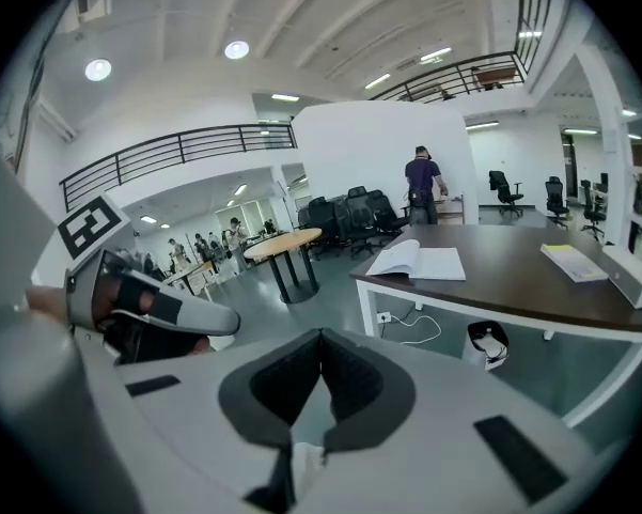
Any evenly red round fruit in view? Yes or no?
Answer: no
At which pixel can you see an open book, and how far away, in meters?
Answer: <418, 262>, 0.61 m
Estimate the distance that separates the spot at <245, 108> and the spot at <261, 282>. Give it in meters.
Answer: 4.74 m
depth from camera for the spot at <326, 236>
Give it in meters.
Answer: 3.06 m
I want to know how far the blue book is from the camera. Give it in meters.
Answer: not in the image
